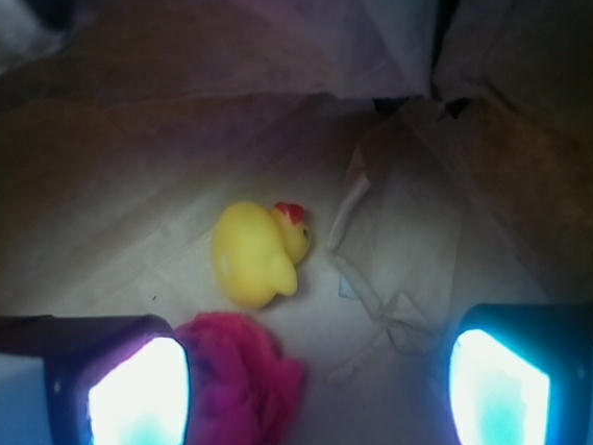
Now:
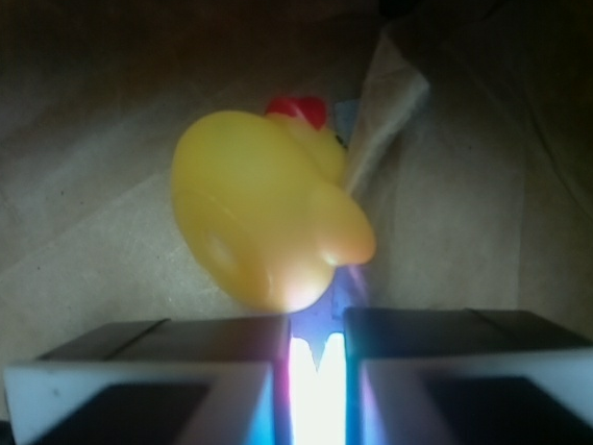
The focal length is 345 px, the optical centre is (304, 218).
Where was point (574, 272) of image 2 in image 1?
[491, 278]
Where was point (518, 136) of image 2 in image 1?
[460, 190]
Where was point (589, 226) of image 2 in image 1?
[506, 249]
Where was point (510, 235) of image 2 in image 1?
[448, 253]
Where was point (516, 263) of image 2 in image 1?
[451, 270]
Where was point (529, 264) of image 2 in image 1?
[460, 271]
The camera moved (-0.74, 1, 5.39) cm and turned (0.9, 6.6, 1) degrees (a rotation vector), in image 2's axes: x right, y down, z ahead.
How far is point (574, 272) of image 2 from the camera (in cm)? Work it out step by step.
In image 1: (491, 278)
Lens distortion: too large to triangulate
Depth ≈ 7.3 cm
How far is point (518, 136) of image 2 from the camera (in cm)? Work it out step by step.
In image 1: (460, 190)
Lens distortion: too large to triangulate
Depth ≈ 7.8 cm
